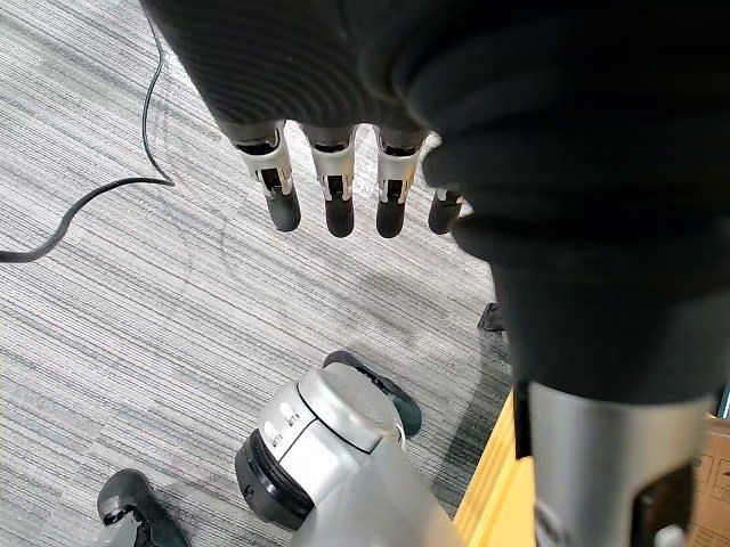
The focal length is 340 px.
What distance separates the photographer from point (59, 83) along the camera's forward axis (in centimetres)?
52.6

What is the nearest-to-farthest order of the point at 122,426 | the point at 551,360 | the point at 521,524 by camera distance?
the point at 551,360 → the point at 521,524 → the point at 122,426

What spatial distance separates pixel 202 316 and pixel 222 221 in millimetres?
153

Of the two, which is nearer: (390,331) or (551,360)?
(551,360)

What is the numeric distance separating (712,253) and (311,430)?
208 millimetres

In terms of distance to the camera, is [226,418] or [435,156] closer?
[435,156]

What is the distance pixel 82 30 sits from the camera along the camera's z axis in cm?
53.6

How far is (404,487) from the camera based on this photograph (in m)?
0.187

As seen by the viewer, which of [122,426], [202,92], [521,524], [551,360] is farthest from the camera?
[122,426]

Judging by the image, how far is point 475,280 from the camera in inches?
23.25

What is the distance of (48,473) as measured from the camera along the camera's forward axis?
1.642 feet

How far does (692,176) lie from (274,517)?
259mm

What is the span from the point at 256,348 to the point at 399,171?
0.455 m

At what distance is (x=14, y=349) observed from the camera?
1.662ft

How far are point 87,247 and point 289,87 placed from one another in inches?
24.13

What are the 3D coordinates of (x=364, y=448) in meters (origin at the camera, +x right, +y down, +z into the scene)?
(-0.006, 0.099, 0.207)

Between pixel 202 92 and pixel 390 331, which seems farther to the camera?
pixel 390 331

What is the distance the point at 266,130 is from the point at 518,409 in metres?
0.108

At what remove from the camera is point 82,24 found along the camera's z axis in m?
0.537

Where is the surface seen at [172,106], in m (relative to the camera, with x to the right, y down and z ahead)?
(-0.323, -0.288, 0.549)

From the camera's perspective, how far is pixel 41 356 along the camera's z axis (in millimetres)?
512

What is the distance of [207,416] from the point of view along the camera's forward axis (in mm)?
525

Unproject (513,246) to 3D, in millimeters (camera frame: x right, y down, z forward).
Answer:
(22, -6, 54)
